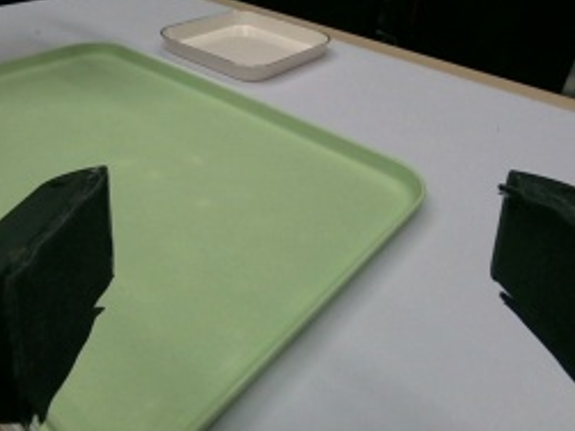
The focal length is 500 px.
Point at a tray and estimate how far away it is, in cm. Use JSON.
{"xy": [246, 44], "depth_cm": 58.3}
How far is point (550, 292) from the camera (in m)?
0.08
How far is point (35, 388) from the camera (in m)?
0.07
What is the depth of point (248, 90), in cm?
47.4
